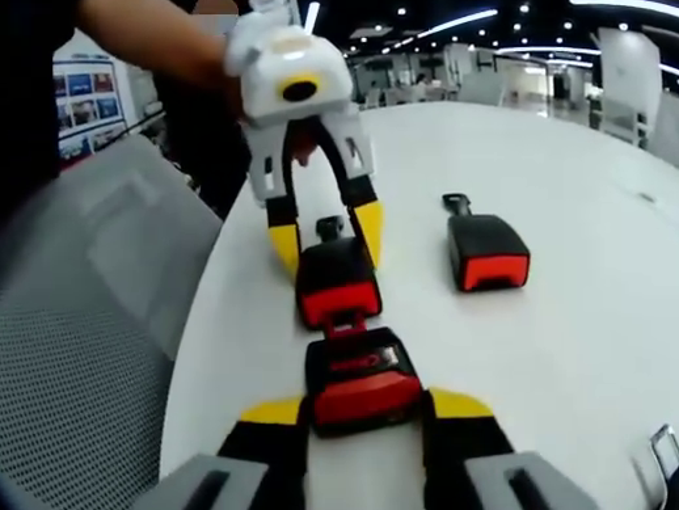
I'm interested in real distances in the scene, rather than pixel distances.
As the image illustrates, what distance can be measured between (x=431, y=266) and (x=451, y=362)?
0.086 m

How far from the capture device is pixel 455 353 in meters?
0.136

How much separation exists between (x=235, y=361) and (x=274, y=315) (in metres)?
0.045

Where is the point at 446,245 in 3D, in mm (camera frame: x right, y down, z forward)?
(90, -8, 221)

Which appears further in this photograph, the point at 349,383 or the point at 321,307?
the point at 321,307

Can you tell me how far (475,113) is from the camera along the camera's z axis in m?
0.890

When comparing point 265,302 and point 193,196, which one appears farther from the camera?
point 193,196

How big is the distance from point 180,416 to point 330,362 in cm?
11.2

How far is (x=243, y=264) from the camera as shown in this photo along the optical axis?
0.267m

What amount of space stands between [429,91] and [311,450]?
536.2 centimetres

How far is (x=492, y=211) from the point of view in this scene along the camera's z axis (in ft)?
0.834

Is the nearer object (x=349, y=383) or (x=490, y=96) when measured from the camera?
(x=349, y=383)

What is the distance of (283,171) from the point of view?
20.2 cm

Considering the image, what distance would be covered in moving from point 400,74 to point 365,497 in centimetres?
655.3

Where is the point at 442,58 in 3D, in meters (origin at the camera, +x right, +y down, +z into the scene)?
(2.131, -4.331, 4.593)

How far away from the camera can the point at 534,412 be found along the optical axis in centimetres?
9.3

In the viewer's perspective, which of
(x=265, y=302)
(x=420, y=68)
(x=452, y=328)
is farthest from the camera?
(x=420, y=68)

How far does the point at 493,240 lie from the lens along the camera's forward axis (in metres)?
0.164

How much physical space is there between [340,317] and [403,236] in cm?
11.4

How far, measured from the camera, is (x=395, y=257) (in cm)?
22.2

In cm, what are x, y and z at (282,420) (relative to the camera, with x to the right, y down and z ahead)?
(-2.1, 5.8, 8.5)

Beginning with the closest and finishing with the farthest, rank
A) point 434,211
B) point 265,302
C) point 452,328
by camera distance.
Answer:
point 452,328 → point 265,302 → point 434,211

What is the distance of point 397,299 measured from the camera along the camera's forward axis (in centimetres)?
18.1
